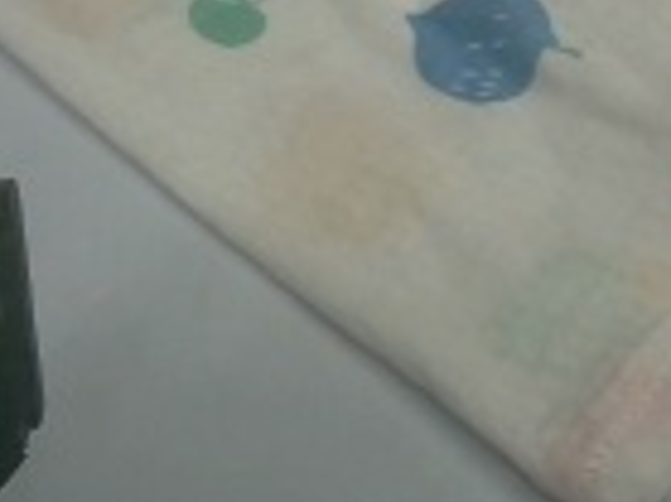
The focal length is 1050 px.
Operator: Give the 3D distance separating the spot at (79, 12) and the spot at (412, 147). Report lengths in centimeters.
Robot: 6.8 centimeters
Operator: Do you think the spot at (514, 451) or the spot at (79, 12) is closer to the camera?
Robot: the spot at (514, 451)
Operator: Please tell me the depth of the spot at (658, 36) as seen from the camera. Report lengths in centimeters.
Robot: 18.3 centimeters
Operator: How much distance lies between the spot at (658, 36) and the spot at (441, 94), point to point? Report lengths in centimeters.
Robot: 4.1 centimeters
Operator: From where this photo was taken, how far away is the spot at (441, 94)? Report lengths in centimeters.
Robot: 18.4 centimeters
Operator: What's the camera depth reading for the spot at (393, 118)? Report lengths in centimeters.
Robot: 18.1 centimeters
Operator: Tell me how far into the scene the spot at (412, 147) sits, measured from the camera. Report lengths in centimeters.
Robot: 17.7 centimeters
